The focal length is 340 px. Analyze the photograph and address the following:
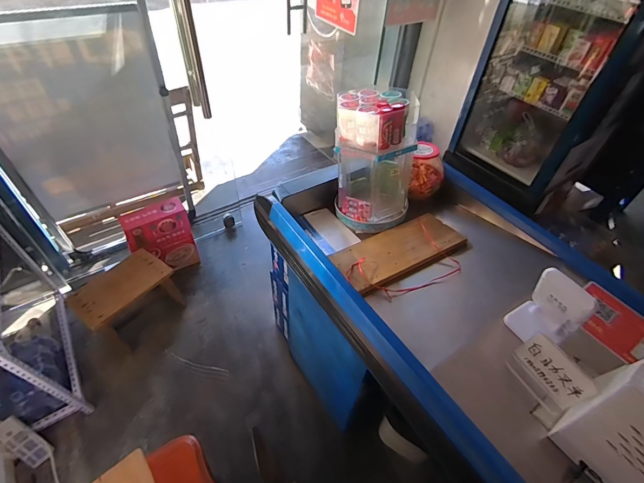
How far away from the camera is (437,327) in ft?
2.578

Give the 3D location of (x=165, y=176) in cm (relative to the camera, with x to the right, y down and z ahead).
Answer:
(-79.3, -32.6, 173.6)

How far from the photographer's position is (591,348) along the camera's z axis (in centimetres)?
67.6

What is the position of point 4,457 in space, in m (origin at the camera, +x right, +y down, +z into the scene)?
(-1.072, 0.728, 1.159)

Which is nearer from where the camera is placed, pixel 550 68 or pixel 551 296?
pixel 551 296

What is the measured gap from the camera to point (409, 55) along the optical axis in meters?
2.056

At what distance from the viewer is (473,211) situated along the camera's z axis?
3.363ft

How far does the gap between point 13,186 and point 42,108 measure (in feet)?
1.203

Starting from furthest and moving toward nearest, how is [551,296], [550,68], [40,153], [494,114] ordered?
[494,114]
[550,68]
[40,153]
[551,296]

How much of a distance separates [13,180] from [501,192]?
2220mm

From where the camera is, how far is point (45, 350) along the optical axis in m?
1.338

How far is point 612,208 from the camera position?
2.042m

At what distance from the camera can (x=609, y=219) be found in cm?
206.7

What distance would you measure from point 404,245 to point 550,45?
4.286 ft

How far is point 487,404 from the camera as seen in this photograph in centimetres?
69.7

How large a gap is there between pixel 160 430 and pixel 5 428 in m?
0.491

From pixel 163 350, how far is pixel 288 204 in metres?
0.975

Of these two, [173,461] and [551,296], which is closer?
[551,296]

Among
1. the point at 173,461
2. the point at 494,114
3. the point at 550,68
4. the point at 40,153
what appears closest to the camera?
the point at 173,461

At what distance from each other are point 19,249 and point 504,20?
2.351 meters

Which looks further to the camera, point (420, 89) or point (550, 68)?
point (420, 89)

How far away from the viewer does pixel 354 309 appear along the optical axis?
701 mm

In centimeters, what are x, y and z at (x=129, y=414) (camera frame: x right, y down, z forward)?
(-75.0, 67.6, 134.2)
